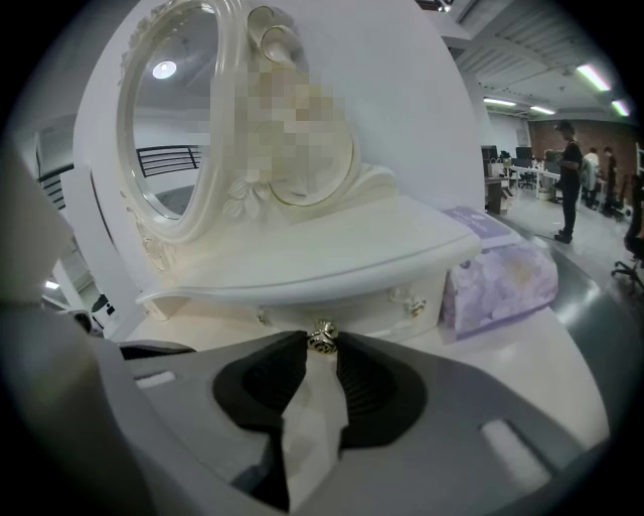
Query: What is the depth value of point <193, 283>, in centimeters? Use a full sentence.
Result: Point <193, 283> sits 13.5 centimeters from the camera.
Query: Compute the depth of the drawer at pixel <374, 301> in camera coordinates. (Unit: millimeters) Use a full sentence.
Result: The depth of the drawer at pixel <374, 301> is 93 millimeters.
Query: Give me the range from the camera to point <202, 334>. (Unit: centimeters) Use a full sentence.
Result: The depth of point <202, 334> is 20.6 centimeters.
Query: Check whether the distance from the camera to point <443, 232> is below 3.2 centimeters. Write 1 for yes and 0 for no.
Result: 0
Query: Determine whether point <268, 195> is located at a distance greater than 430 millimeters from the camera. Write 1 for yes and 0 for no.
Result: 0
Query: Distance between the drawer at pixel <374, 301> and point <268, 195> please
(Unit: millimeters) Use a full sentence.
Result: As the crow flies, the drawer at pixel <374, 301> to point <268, 195> is 182 millimeters.
